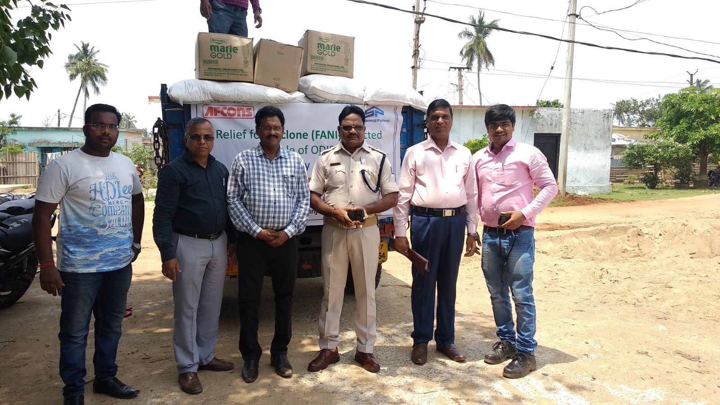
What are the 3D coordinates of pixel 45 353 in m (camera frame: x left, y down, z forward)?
(2.54, 1.22, 3.78)

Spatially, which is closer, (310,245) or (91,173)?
(91,173)

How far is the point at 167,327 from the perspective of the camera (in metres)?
4.37

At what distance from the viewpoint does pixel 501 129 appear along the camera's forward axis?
3443 mm

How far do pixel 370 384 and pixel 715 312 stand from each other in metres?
3.93

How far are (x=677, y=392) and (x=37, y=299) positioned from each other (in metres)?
6.22

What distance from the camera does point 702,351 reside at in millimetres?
3756

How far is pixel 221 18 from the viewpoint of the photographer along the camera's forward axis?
4.84 metres

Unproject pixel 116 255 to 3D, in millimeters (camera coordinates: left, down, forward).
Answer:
(1473, 322, 2830)

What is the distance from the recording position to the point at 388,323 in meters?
4.47

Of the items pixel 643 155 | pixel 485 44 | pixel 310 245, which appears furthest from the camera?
pixel 485 44

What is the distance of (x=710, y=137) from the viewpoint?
18.5 m

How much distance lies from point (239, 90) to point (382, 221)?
1779 millimetres

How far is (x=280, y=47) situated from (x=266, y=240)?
2.00 m

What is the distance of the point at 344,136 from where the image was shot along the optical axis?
3.35 meters

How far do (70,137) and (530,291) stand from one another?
3274 cm

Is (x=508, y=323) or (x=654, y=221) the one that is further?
(x=654, y=221)

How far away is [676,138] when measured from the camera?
19.7 m

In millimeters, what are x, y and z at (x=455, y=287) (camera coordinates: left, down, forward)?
(-735, 652, 3602)

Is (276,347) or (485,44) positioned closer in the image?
(276,347)

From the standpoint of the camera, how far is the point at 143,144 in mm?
23203

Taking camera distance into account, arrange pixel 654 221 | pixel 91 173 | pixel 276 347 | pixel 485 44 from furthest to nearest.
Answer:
1. pixel 485 44
2. pixel 654 221
3. pixel 276 347
4. pixel 91 173

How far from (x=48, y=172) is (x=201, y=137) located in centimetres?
87
